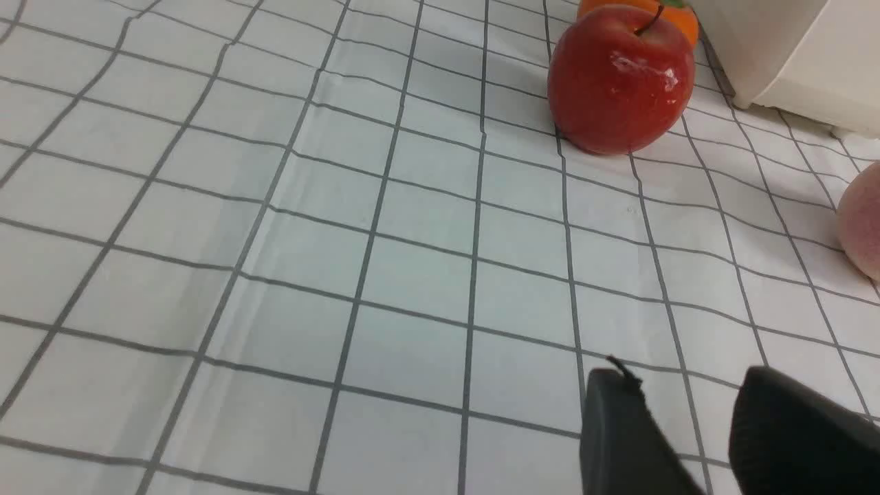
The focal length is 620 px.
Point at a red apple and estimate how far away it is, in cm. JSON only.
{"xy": [619, 75], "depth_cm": 31.1}
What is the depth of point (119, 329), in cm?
19.6
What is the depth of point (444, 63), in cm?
38.3
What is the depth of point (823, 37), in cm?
39.0
